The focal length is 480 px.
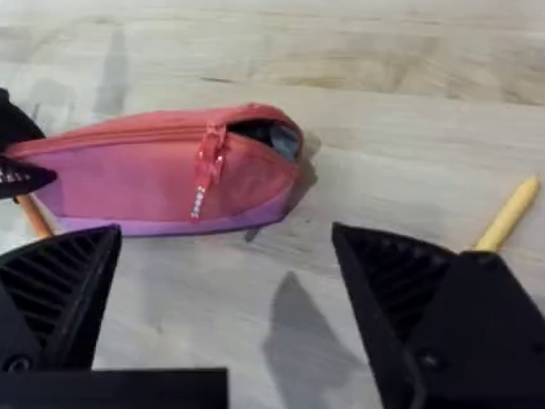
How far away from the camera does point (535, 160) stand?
0.301 meters

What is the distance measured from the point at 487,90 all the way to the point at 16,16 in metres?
0.523

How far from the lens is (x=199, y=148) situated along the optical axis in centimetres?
28.5

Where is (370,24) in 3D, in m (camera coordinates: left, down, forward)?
(-0.073, -0.137, 0.365)

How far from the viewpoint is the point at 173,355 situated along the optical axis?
35.2cm

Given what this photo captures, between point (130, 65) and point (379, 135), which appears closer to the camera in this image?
point (379, 135)

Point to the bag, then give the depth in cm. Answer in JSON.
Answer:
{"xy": [144, 174], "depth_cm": 31.4}

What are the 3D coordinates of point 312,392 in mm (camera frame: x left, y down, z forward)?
(-25, 120, 311)

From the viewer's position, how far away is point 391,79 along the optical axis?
34.7 centimetres

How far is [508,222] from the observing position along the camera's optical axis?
0.952ft

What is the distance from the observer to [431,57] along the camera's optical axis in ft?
1.120

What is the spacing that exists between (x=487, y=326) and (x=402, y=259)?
38mm

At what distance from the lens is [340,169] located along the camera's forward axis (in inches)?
13.51

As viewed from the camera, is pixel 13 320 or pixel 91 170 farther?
pixel 91 170

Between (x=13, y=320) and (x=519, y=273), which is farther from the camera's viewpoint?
(x=519, y=273)

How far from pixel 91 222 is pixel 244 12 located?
0.735 feet

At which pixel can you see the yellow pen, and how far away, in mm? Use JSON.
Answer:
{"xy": [508, 212], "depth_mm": 292}

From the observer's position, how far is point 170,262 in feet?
1.224

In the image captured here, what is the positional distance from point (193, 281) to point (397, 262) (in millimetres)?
233
